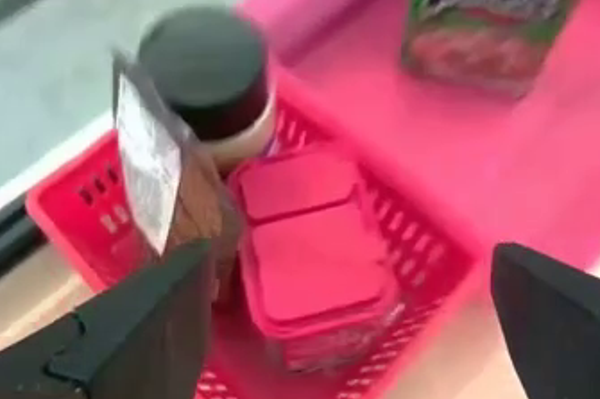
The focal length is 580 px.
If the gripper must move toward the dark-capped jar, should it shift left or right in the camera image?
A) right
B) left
B) left
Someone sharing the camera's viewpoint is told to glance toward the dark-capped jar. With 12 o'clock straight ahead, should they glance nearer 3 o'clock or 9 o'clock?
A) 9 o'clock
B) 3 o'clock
A) 9 o'clock
